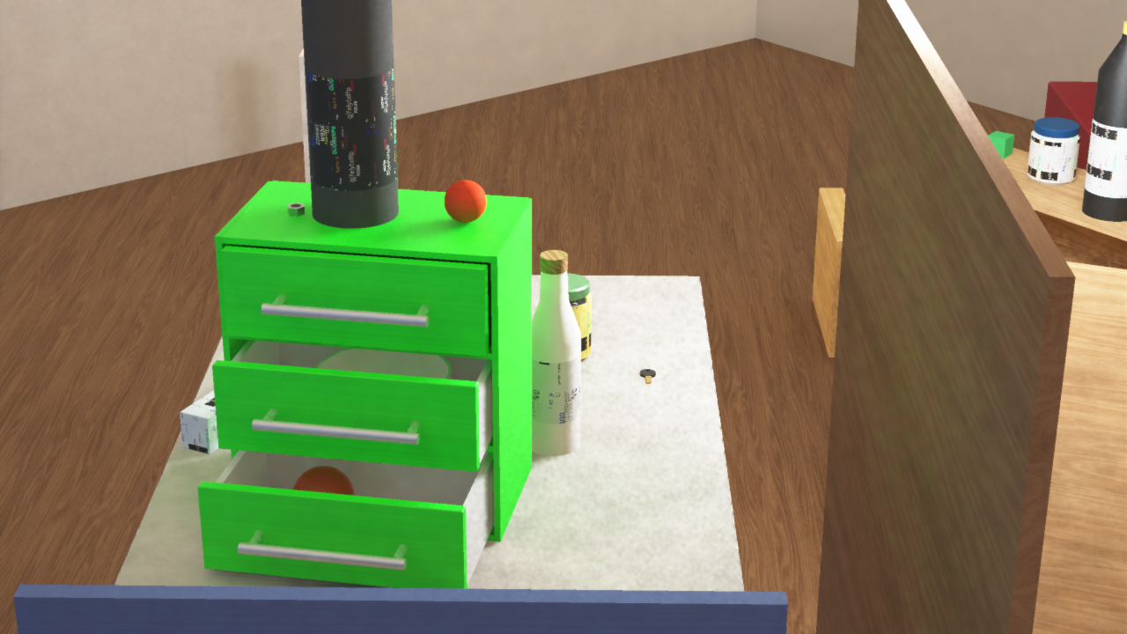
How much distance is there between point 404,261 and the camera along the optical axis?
1833mm

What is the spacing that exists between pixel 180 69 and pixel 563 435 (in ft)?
11.365

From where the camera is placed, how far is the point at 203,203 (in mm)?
5143

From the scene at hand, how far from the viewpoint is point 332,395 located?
1849 mm

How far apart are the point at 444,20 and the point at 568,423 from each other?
12.725ft

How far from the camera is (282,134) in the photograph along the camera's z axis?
219.94 inches

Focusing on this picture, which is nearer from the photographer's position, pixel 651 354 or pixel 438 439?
pixel 438 439

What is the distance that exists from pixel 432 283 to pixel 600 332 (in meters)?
0.629

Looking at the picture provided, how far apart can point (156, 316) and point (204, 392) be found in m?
2.237

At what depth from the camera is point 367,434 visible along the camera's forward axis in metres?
1.818

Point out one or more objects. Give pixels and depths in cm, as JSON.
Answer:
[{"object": "ball", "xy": [465, 201], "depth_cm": 188.1}]

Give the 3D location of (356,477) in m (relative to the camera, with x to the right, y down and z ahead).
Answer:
(-0.220, 0.171, 2.007)

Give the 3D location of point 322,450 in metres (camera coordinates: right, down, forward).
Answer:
(-0.239, 0.132, 1.876)

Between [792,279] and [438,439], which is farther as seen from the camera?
[792,279]

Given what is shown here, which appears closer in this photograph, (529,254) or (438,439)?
(438,439)

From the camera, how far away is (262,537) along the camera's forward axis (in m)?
1.855

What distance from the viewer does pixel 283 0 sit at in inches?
214.31

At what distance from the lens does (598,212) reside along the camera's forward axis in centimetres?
509.2
